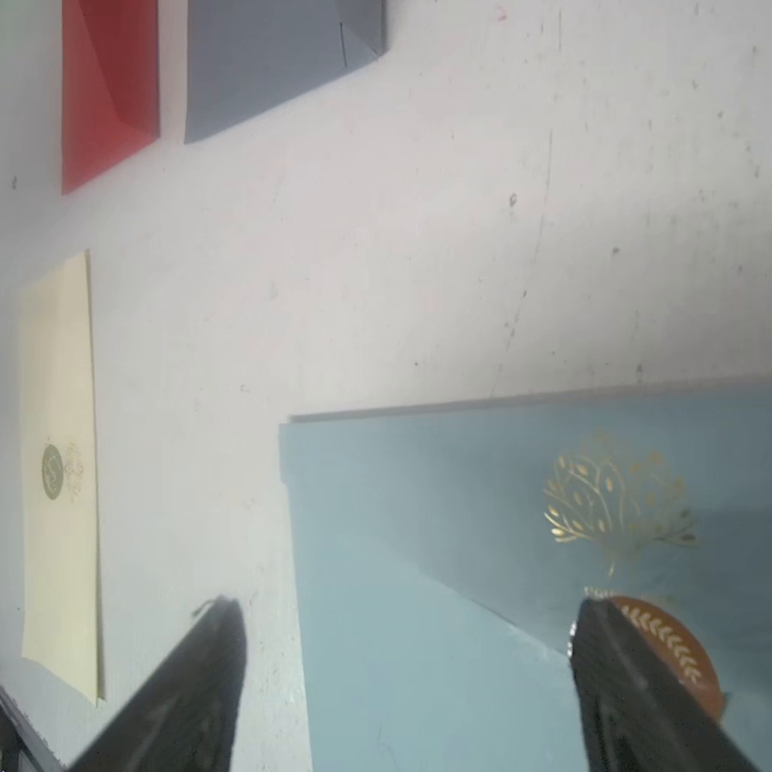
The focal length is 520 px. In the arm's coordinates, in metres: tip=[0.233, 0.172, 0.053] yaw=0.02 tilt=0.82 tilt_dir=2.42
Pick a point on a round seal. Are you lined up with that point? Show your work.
Round seal: at (52, 467)
Where the gripper would land if lowered straight down: (491, 554)
Offset right in the image ≈ -0.279 m
Offset up in the image ≈ -0.016 m (as if seen from straight overhead; perspective puts the point's pixel above the landing spot)
Image right, in the arm's axes = (cos(yaw), sin(yaw)) = (cos(0.02), sin(0.02)) = (1.000, 0.020)
Image up, in the arm's axes = (-sin(yaw), cos(yaw)) = (-0.020, 1.000)
Move = offset right * image right + offset up * image up = -0.279 * (1.000, 0.020) + (-0.016) * (-0.020, 1.000) = (-0.279, -0.022) m
New position = tip + move = (0.233, 0.172) + (-0.279, -0.022) = (-0.046, 0.150) m
Distance to move = sqrt((-0.279)^2 + (-0.022)^2) = 0.280 m
Lined up (within 0.02 m)? 0.280 >= 0.02, so no
